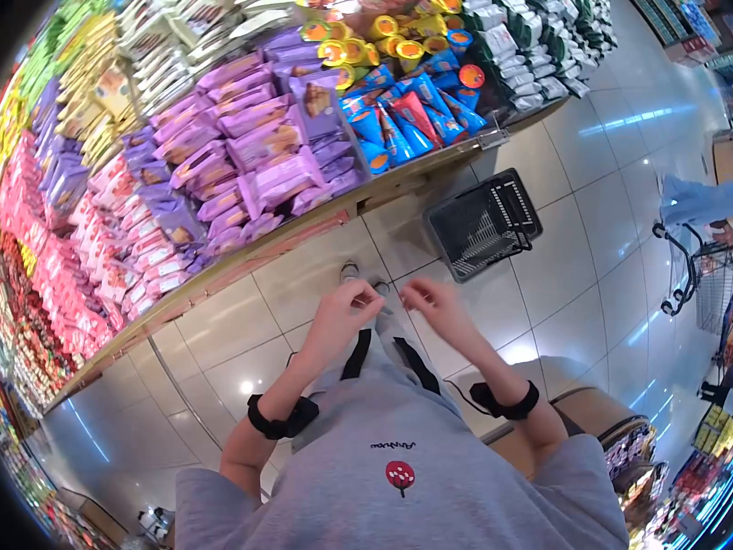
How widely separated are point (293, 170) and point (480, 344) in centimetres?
35.9

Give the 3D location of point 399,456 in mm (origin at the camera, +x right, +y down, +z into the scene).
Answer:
(25, 151, 199)

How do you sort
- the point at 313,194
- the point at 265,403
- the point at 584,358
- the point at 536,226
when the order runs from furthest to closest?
the point at 584,358, the point at 536,226, the point at 313,194, the point at 265,403

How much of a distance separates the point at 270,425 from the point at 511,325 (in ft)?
4.93

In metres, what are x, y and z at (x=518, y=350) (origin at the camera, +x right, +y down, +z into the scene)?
(0.911, 0.457, 1.489)

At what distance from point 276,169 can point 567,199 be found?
1719mm

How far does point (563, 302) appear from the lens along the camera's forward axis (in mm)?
1428

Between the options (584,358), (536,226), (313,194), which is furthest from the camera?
(584,358)

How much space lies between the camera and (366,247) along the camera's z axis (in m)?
1.33

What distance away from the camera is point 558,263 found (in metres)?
1.39

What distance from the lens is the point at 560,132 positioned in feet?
4.42

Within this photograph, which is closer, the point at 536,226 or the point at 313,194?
the point at 313,194

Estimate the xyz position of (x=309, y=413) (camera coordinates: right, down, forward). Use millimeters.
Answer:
(-84, 197, 362)

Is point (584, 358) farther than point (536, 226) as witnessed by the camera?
Yes

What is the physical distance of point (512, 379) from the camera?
31.0cm

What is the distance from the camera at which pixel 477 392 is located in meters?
0.38

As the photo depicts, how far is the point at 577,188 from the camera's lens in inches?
54.52

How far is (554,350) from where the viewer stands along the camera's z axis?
1.48m

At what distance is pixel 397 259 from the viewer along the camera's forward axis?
1330mm

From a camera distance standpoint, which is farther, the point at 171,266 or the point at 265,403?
the point at 171,266

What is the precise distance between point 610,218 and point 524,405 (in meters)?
2.04

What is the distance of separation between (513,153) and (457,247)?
0.67 m

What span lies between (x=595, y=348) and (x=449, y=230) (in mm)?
1487
